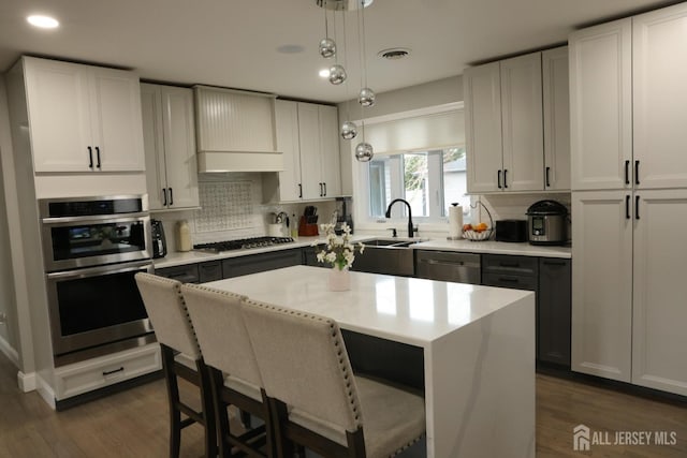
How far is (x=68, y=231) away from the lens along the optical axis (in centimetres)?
318

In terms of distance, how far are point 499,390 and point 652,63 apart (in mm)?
2222

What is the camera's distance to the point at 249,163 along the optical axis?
176 inches

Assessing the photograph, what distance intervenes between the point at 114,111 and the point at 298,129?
1.98 meters

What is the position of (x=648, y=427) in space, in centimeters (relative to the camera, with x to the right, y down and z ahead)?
(172, 112, 266)

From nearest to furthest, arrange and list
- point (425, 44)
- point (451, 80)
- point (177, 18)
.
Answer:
point (177, 18) < point (425, 44) < point (451, 80)

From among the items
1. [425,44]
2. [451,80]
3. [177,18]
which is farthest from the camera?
[451,80]

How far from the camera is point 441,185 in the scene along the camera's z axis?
4734 millimetres

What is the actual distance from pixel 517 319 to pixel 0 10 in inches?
115

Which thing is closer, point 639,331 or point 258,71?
point 639,331

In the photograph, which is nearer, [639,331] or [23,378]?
[639,331]

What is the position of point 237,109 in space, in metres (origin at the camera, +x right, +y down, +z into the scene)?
(-0.99, -1.12, 4.44)

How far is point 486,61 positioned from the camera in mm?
3842

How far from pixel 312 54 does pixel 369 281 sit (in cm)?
178

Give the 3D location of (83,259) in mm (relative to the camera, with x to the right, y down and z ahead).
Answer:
(-1787, 206, 3246)

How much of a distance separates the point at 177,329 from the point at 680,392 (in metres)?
2.92

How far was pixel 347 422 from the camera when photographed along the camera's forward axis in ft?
4.98

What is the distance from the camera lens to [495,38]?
3.27 m

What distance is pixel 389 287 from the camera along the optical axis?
2.45m

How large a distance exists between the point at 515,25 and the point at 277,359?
2.60 meters

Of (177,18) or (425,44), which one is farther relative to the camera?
(425,44)

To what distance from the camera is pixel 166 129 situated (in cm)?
402

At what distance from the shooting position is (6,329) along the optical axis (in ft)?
14.1
